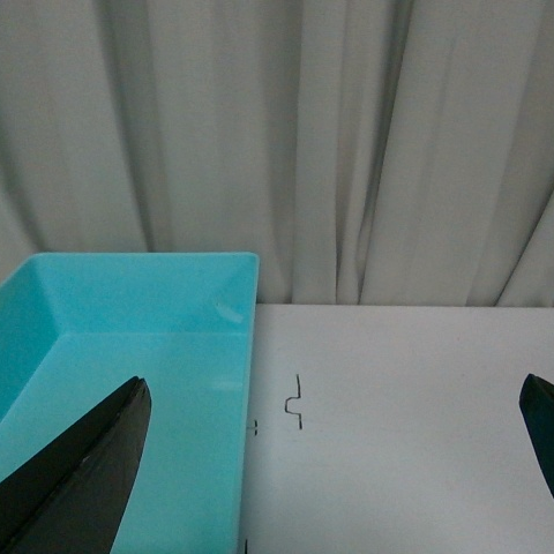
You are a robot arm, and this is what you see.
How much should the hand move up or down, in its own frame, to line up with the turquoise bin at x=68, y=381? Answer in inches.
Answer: Down: 9.6 in
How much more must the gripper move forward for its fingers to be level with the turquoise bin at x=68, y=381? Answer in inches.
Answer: 10.7 in
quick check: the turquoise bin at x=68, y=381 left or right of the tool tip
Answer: Left
